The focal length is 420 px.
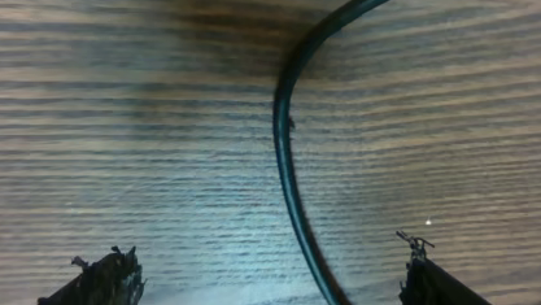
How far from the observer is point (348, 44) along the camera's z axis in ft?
0.385

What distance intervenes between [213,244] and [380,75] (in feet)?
0.249

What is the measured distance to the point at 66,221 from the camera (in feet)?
0.447

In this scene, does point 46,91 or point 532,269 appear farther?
point 532,269

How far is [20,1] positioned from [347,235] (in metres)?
0.119

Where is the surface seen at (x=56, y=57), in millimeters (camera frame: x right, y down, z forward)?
(-60, -27, 116)

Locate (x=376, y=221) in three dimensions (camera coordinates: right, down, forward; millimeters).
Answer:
(35, 22, 140)

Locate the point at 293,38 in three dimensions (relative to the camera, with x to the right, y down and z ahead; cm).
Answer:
(0.7, -3.2, 11.6)

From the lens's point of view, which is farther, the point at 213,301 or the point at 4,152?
the point at 213,301

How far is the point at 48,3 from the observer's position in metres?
0.110

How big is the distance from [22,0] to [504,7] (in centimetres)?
13.2

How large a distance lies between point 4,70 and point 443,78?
126 millimetres

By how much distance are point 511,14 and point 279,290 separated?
114mm

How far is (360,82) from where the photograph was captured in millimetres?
122

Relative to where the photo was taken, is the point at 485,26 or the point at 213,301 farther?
the point at 213,301

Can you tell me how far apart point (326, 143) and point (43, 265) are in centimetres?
10.2

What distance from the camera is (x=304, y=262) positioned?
14.6 centimetres

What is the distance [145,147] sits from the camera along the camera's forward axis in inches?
5.02

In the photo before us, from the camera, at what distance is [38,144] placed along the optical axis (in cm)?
12.6

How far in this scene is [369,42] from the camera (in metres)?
0.117

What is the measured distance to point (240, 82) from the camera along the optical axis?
0.396 feet
